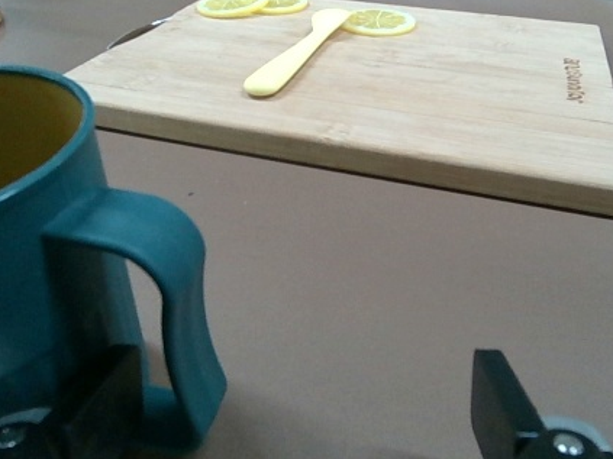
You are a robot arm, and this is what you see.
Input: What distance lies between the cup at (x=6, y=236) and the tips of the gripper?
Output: around 9.3 cm
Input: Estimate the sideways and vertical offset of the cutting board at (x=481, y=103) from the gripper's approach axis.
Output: right by 8.9 cm, then up by 8.4 cm
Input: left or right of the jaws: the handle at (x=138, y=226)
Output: left
